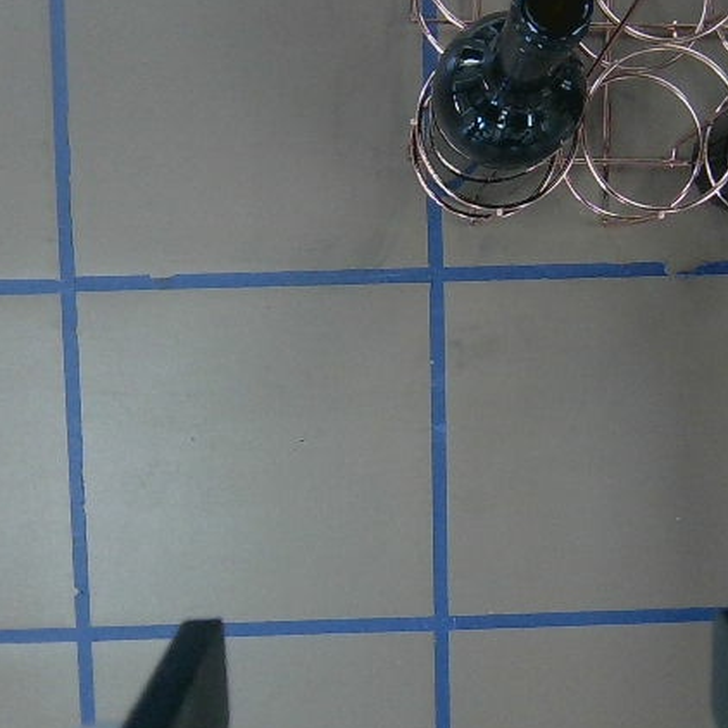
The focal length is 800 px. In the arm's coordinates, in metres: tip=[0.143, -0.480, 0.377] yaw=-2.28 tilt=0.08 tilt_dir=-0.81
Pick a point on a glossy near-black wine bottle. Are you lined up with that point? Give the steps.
Glossy near-black wine bottle: at (509, 75)
Going straight down, the gripper lands at: (419, 418)
Offset right in the image ≈ 0.034 m
Offset up in the image ≈ 0.165 m
Image right, in the arm's axes = (cos(yaw), sin(yaw)) = (cos(-2.28), sin(-2.28)) = (-0.651, -0.759)
Image up, in the arm's axes = (-sin(yaw), cos(yaw)) = (0.759, -0.651)
Move = offset right × image right + offset up × image up = 0.034 × (-0.651, -0.759) + 0.165 × (0.759, -0.651) = (0.103, -0.133) m
Target = tip + move = (0.143, -0.480) + (0.103, -0.133) = (0.246, -0.613) m
Length of the move = √(0.103² + (-0.133)²) = 0.168 m
Lined up (within 0.02 m)? 0.168 ≥ 0.02, so no
